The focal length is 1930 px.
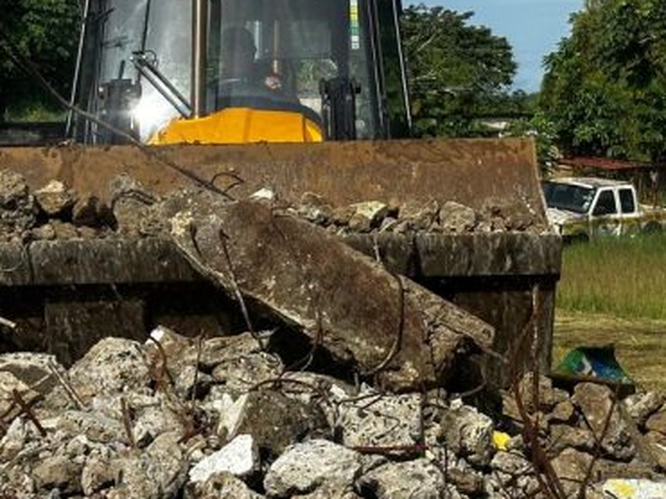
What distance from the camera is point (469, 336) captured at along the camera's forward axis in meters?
6.55

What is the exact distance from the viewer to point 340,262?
21.6 ft

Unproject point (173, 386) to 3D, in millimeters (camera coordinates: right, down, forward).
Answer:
(-516, 443, 6261)

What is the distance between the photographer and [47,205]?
735 centimetres

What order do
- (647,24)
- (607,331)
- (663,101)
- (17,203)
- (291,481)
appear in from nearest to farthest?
(291,481) → (17,203) → (607,331) → (647,24) → (663,101)

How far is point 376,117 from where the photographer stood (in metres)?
9.49

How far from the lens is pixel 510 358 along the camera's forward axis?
23.5ft

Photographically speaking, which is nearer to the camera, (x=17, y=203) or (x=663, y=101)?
(x=17, y=203)

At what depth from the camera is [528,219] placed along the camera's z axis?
24.9ft

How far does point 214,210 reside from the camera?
6.81m

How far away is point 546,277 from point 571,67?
130ft

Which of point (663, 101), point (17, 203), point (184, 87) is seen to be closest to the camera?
point (17, 203)

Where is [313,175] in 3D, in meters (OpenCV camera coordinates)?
(-0.08, -0.31, 8.10)

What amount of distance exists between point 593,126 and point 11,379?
3531 centimetres

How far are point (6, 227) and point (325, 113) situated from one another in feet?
8.18

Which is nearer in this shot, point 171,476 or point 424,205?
point 171,476

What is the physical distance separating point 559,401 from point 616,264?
13112 millimetres

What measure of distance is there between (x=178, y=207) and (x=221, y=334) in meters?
0.49

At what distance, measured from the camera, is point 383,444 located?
230 inches

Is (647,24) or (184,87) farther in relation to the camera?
(647,24)

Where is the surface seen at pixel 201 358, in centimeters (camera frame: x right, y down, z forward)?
(-44, 36, 647)

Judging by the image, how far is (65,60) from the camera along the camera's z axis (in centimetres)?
5005

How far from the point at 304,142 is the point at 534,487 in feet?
8.44
